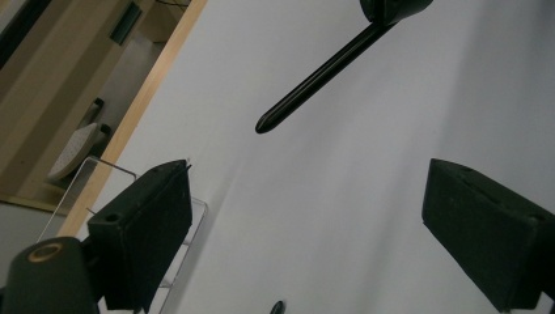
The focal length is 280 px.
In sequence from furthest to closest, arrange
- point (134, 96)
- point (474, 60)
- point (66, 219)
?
point (134, 96), point (66, 219), point (474, 60)

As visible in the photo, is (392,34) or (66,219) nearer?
(66,219)

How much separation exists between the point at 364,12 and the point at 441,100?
124 mm

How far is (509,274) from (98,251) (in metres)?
0.093

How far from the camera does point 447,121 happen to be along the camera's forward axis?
209mm

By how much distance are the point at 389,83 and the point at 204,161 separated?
0.673ft

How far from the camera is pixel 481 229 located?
0.236ft

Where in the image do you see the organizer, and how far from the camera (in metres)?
(104, 177), 0.251 metres

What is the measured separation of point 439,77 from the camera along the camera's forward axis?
22.6 cm

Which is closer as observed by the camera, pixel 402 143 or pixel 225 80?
pixel 402 143

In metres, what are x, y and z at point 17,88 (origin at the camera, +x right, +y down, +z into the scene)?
(-0.992, -0.260, 1.077)

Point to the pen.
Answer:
(314,77)

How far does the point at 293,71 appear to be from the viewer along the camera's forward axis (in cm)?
31.0

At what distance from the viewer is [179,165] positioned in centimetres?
9.0

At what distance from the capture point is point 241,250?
0.818 feet

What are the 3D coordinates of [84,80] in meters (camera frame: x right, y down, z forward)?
(-0.855, -0.337, 1.250)

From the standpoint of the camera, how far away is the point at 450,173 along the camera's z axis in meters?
0.082

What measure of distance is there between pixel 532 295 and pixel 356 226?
14.8cm

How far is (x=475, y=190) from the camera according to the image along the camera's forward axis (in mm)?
73
